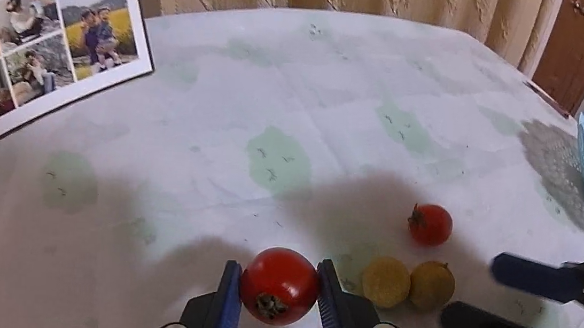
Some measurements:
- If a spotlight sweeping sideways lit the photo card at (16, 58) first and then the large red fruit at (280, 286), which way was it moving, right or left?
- Right.
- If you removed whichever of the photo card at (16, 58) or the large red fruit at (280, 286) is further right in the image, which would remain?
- The photo card.
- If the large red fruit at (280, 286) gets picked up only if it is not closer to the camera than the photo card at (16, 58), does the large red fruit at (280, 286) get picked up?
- No.
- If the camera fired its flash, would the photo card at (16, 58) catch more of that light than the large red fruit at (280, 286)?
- No.
